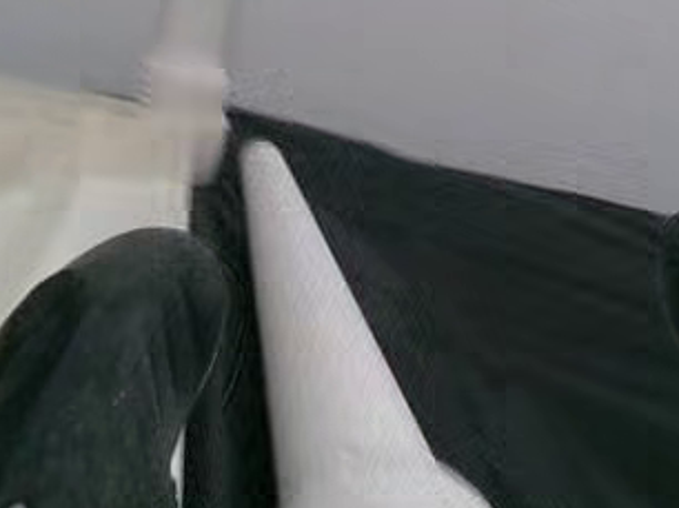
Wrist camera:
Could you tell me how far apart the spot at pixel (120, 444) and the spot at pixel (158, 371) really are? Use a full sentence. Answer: The 3D distance between the spot at pixel (120, 444) and the spot at pixel (158, 371) comes to 0.9 cm.
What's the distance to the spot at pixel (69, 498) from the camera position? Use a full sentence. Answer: The spot at pixel (69, 498) lies at roughly 6.4 cm from the camera.
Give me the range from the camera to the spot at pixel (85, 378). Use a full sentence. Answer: From the lens, the spot at pixel (85, 378) is about 6.9 cm away.
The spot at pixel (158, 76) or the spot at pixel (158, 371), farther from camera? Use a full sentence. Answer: In this photo, of the spot at pixel (158, 76) and the spot at pixel (158, 371), the more distant one is the spot at pixel (158, 76).
